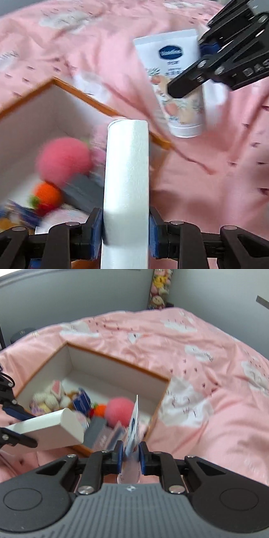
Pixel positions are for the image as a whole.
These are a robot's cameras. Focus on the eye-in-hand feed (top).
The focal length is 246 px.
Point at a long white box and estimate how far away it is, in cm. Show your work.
Pixel: (125, 185)
Edge pixels: (103, 199), (149, 200)
Size in pixels = √((149 - 103)² + (200 - 199)²) = 46 px
Real size ≈ 2.6 cm
Distance = focal length · real size / size in pixels = 246 · 2.6 / 46 = 13.9 cm
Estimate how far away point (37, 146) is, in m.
0.413
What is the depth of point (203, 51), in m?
0.198
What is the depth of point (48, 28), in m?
0.753
